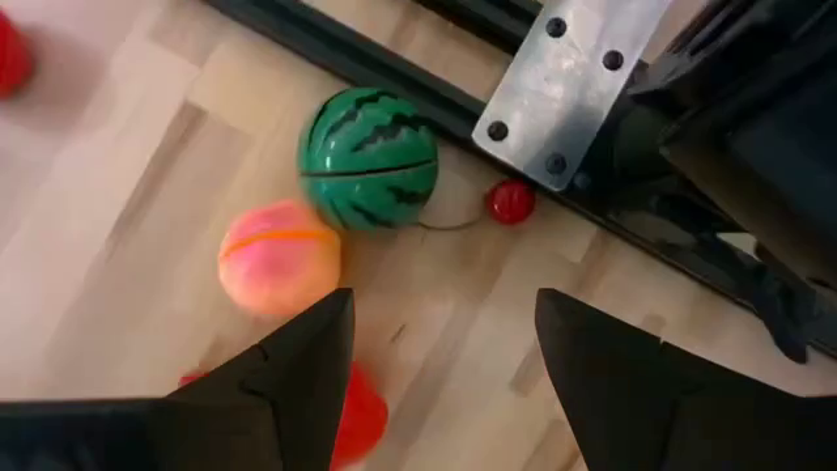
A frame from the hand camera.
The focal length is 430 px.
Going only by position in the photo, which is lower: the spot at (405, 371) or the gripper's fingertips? In the photo, the spot at (405, 371) appears lower than the gripper's fingertips.
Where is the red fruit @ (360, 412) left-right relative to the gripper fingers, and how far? Around 35 millimeters left.
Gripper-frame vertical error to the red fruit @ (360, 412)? You'd move 85 millimeters down.
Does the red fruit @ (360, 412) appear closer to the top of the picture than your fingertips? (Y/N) N.
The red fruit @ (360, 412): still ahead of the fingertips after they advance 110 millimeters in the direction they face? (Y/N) N
